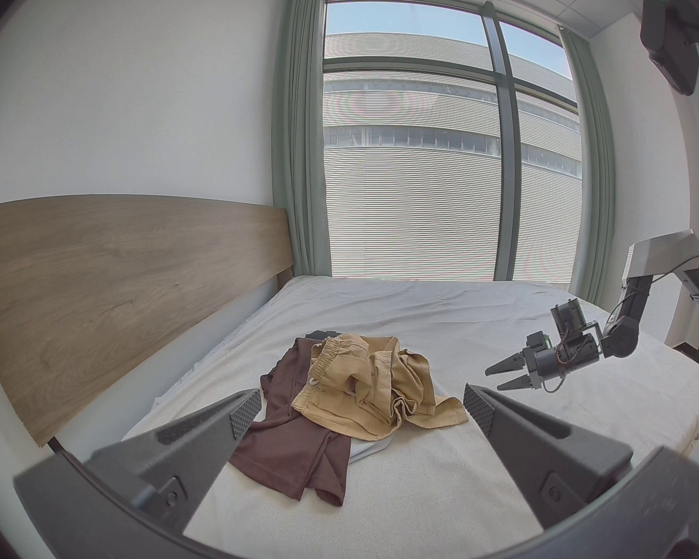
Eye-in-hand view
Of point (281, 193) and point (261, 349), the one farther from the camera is point (281, 193).
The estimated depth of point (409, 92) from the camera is 4.2ft.
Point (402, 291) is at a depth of 4.0ft.
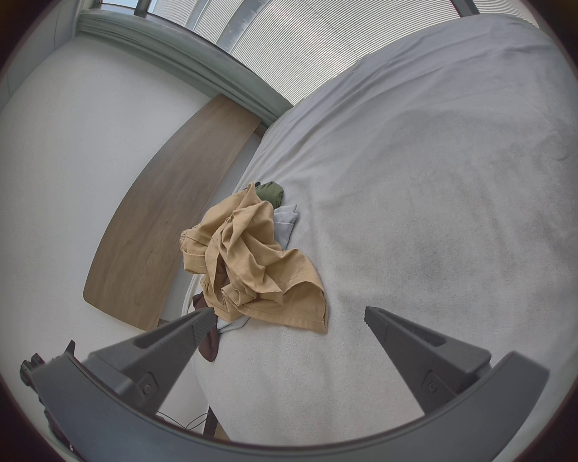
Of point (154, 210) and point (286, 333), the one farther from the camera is point (154, 210).
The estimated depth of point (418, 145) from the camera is 0.5ft.
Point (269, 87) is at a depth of 2.8ft.
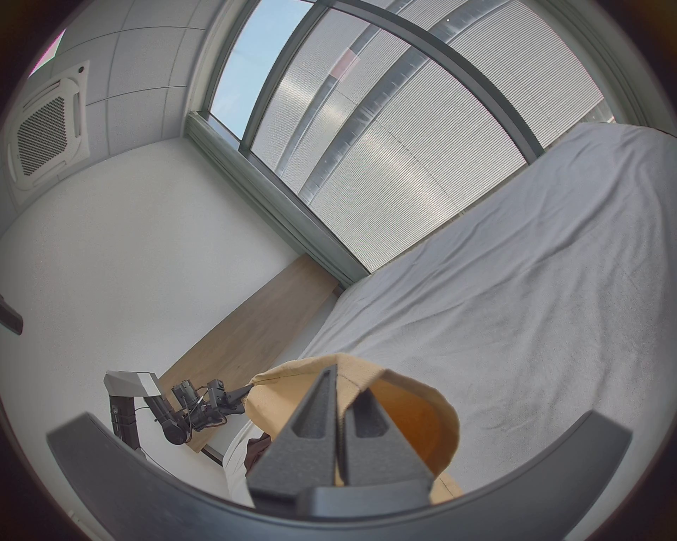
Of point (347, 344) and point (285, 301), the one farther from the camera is point (285, 301).
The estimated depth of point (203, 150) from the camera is 4.7ft.
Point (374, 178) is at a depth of 3.6ft.
